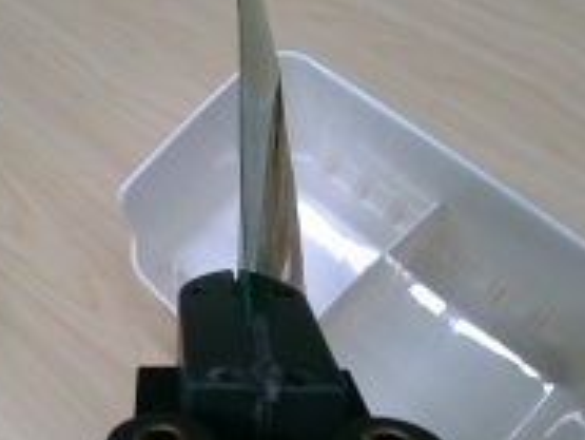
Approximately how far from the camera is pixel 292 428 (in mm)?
79

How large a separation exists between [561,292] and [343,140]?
0.140m

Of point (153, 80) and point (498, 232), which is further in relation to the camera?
point (153, 80)

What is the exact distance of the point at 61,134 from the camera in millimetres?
475

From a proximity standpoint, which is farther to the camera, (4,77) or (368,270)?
(4,77)

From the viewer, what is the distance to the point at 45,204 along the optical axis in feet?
1.488

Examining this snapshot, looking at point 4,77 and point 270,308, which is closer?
point 270,308

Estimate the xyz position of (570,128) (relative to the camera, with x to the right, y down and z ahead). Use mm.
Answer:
(162, -53, 450)

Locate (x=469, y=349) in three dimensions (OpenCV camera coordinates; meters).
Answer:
(0.095, 0.072, 0.396)

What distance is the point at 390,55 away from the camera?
1.578ft

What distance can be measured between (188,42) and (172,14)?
0.030 m

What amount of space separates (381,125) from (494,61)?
143 mm

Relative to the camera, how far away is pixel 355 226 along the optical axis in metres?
0.429

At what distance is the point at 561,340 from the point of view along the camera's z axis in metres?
0.382

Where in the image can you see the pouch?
[257,134]

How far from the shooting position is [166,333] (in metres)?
0.411

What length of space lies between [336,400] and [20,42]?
1.662ft

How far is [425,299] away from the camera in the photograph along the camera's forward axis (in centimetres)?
40.9
